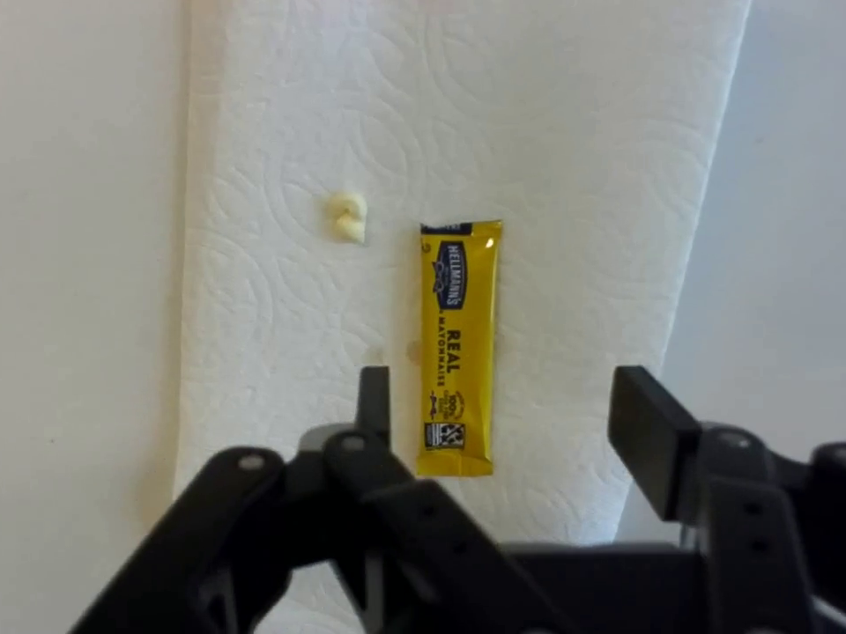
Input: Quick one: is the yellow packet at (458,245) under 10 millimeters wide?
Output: No
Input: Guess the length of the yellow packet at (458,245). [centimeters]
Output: Roughly 9.9 centimeters at its longest.
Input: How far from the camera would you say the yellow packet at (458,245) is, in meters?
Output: That's 0.234 meters.
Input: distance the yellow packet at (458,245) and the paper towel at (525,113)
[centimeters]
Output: Straight line: 5.0 centimeters.
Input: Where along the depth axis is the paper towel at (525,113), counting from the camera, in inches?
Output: About 8.6 inches.
